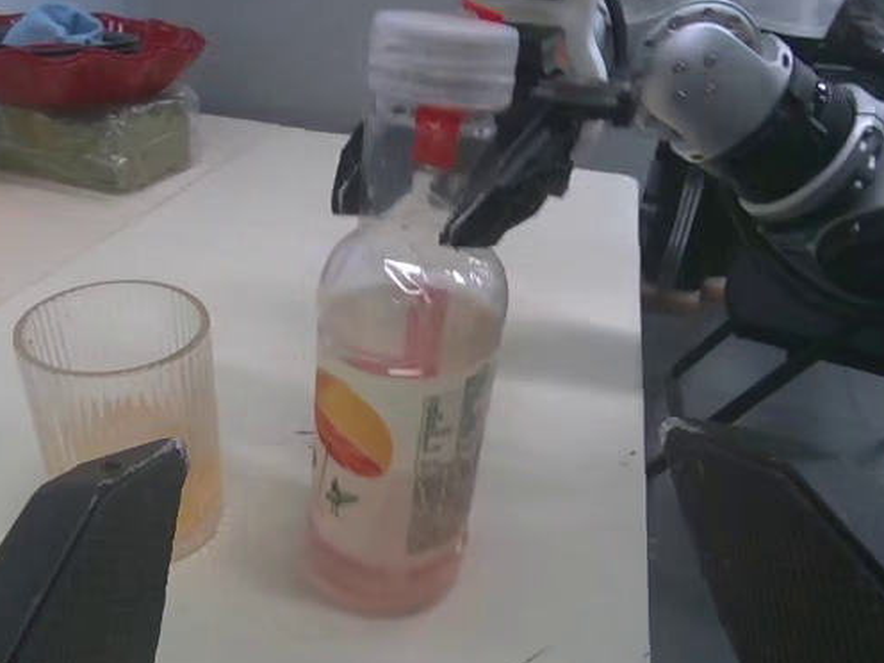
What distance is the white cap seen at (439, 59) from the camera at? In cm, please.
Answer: 18.2 cm
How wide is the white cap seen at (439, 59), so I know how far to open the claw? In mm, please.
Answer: 24 mm
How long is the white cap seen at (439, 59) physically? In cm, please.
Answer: 3.9 cm
